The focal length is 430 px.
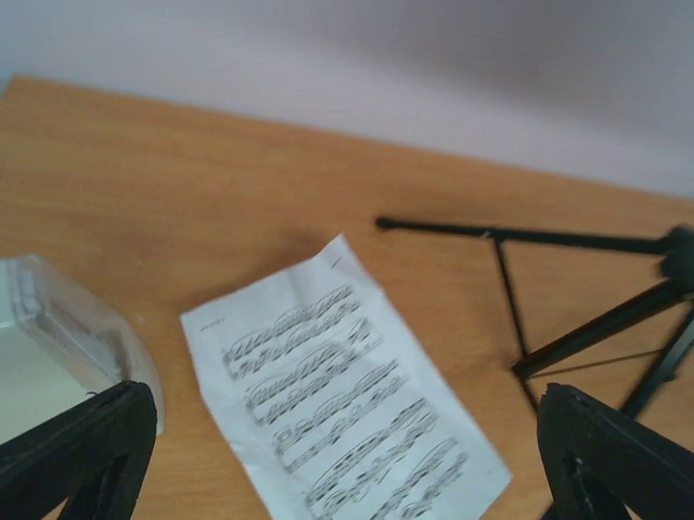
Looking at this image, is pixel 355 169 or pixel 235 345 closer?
pixel 235 345

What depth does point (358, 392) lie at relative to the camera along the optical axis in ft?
1.345

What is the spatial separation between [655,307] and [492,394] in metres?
0.196

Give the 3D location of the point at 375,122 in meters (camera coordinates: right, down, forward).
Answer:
(0.046, -0.189, 0.599)

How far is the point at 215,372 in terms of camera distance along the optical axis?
36.8 centimetres

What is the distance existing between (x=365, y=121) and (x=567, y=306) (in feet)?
1.204

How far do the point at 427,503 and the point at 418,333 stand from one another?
0.164m

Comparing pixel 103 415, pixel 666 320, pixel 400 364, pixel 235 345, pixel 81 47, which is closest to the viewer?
pixel 103 415

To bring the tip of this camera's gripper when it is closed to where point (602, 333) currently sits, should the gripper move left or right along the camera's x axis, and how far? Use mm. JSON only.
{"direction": "right", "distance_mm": 216}

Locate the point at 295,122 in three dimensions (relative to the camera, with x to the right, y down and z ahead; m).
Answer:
(-0.067, -0.187, 0.592)

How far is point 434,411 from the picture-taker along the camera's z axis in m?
0.424

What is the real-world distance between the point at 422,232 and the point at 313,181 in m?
0.154

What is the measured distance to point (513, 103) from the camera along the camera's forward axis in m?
0.580

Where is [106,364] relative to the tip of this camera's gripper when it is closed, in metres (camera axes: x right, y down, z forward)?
(-0.150, 0.034, 0.171)

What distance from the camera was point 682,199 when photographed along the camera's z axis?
76.8 centimetres

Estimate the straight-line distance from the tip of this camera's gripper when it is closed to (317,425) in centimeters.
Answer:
31.5

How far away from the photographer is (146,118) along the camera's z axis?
0.526 metres

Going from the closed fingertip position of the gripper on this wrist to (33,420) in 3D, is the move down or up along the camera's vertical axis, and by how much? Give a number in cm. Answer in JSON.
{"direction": "down", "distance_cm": 6.5}

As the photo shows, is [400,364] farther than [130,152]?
No

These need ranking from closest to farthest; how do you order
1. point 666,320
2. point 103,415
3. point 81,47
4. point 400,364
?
1. point 103,415
2. point 400,364
3. point 81,47
4. point 666,320

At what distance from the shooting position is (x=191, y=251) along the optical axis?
44.5cm

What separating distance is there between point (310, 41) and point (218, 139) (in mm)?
164

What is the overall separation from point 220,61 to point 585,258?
22.05 inches

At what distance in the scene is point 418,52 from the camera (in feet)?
1.677

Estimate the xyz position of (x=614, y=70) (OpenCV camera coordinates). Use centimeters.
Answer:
(35.1, -24.1, 54.4)

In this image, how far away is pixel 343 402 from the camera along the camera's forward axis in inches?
15.81

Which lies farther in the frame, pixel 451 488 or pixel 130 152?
pixel 130 152
